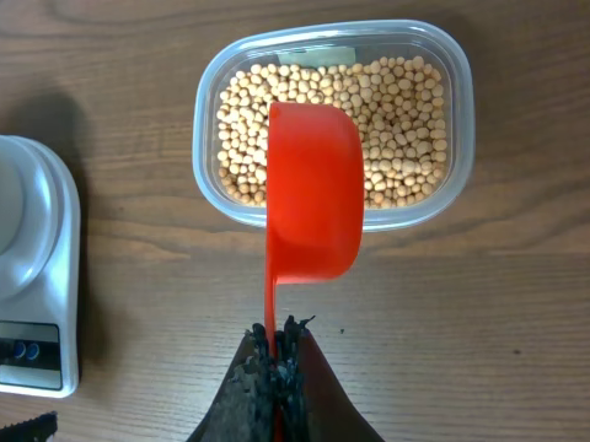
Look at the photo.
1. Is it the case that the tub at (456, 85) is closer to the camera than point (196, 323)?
Yes.
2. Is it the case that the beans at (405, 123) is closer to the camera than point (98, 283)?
Yes.
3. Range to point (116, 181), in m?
About 0.333 m.
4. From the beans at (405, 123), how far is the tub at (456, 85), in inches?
About 1.3 in.
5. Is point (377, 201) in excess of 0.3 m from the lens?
No.
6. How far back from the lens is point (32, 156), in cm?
About 31.0 cm.
